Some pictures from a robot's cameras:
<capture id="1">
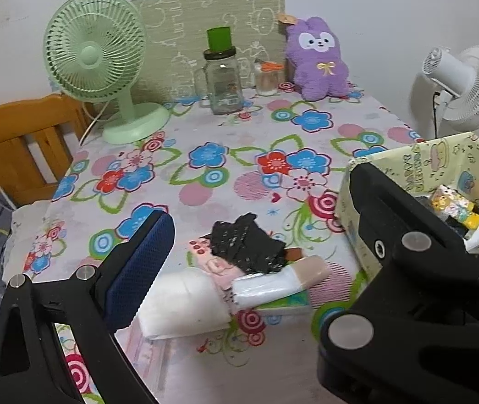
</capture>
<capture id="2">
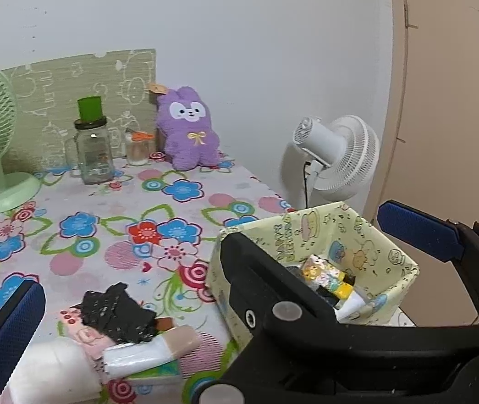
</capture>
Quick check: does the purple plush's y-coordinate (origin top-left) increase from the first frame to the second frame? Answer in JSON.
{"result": "yes"}
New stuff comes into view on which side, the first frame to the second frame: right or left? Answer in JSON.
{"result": "right"}
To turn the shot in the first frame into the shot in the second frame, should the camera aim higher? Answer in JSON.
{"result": "yes"}
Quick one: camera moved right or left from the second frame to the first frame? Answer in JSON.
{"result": "left"}
